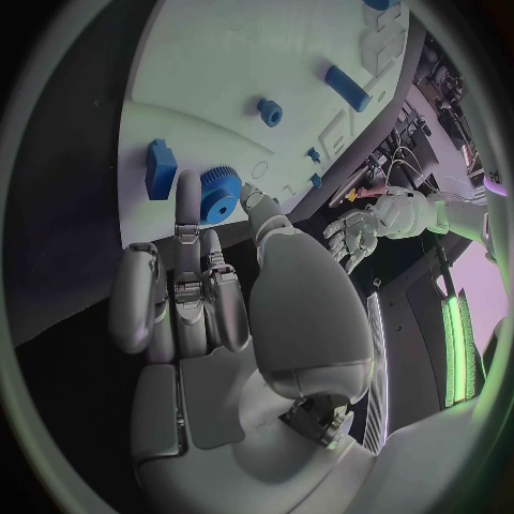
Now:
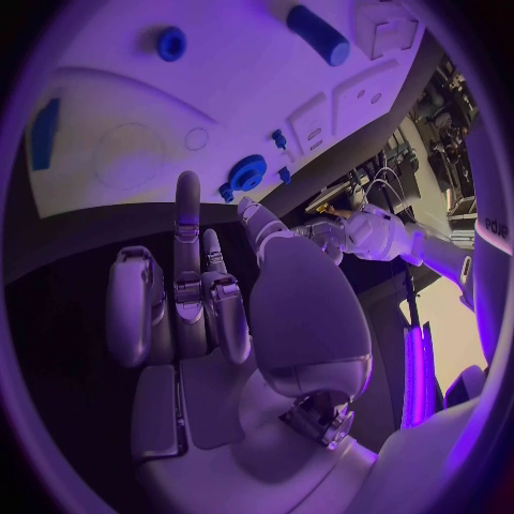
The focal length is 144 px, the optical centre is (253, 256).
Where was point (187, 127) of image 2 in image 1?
[255, 162]
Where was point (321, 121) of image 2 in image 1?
[343, 131]
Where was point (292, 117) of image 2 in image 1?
[322, 135]
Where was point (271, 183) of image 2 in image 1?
[305, 189]
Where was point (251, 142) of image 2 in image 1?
[294, 163]
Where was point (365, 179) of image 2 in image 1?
[382, 159]
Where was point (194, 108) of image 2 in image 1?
[261, 147]
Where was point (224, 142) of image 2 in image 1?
[276, 168]
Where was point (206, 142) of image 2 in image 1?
[265, 171]
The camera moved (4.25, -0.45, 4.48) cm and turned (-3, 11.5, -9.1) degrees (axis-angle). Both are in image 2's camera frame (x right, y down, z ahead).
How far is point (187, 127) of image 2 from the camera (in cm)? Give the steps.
Match in image 1: (255, 162)
Lens distortion: too large to triangulate
Depth: about 9.6 cm
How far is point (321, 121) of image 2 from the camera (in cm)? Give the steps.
Match in image 1: (343, 131)
Lens distortion: too large to triangulate
Depth: about 15.3 cm
